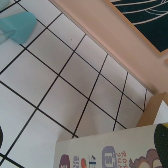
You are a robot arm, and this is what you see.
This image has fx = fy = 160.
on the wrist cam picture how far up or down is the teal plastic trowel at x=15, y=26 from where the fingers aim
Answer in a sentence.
Jog 0.3 inches up.
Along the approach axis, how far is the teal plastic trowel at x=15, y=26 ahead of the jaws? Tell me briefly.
Something like 11.9 inches.
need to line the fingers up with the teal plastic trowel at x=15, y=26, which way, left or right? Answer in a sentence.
Pretty sure it's left.
